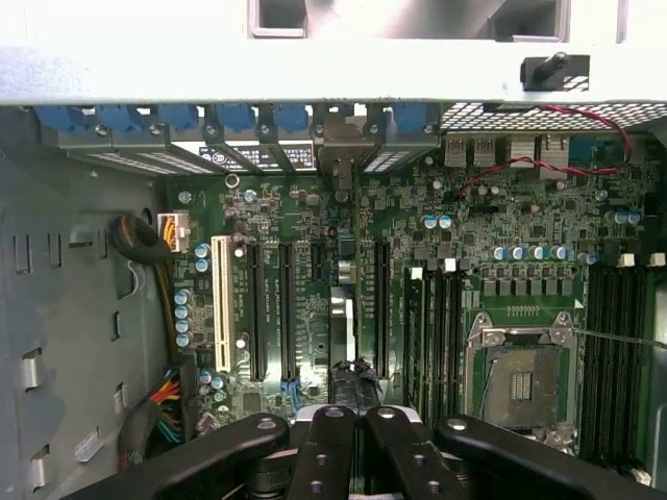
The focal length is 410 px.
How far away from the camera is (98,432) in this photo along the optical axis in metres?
0.192

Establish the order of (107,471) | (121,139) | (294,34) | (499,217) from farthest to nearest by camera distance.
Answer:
(499,217) > (294,34) > (107,471) > (121,139)

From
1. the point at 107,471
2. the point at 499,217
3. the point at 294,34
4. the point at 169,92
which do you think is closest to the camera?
the point at 169,92

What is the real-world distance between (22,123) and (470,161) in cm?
22.5

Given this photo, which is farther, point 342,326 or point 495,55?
point 342,326

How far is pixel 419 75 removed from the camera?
11.2cm

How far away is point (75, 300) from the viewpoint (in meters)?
0.177

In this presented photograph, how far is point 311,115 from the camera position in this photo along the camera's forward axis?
0.498 ft

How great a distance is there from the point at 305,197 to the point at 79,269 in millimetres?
133

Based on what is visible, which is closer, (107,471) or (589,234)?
(107,471)

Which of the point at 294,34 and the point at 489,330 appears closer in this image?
the point at 294,34

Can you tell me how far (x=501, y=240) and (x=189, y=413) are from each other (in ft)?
0.751

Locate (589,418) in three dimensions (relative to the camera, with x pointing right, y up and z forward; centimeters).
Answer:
(17.6, -11.3, 27.9)

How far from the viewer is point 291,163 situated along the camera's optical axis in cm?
22.2

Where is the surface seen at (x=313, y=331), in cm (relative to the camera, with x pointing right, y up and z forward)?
(-1.3, -5.1, 27.1)

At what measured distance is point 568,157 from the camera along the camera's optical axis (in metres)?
0.259

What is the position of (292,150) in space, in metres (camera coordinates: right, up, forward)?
(-0.017, 0.045, 0.178)

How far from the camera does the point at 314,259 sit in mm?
265

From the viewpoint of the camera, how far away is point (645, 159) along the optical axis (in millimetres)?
266

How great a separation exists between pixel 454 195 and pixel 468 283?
2.33 inches

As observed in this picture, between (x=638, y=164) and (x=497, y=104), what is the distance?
20.3 cm

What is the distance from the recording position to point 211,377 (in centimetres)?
26.6

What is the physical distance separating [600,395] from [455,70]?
0.267 m
